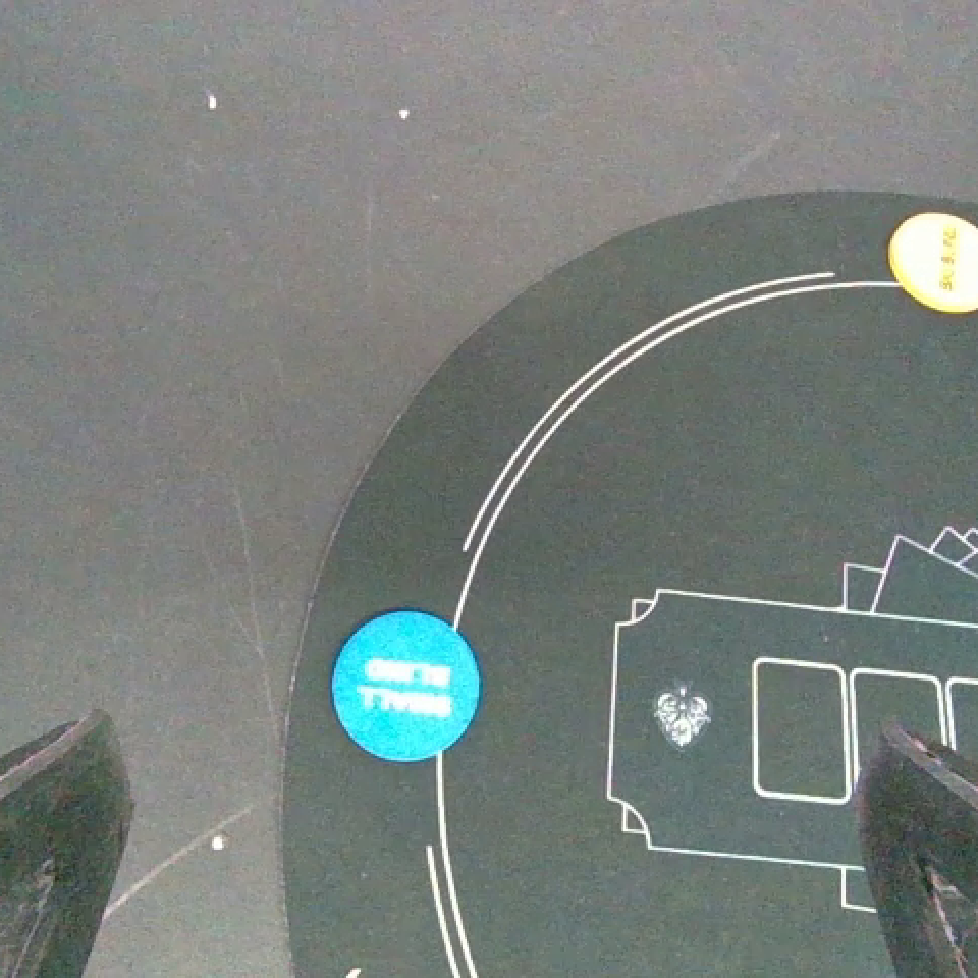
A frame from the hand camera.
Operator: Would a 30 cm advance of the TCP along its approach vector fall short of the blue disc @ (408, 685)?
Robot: No.
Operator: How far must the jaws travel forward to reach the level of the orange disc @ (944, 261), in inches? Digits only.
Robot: 11.3
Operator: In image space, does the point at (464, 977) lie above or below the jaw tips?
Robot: Below.
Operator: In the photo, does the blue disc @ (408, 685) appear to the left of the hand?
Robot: Yes.
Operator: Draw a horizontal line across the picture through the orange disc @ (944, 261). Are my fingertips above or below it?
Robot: Below.
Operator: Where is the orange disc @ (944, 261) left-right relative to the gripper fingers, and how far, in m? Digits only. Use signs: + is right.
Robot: +0.194
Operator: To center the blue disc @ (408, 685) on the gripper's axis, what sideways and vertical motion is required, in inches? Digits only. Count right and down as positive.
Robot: (-1.2, +4.0)
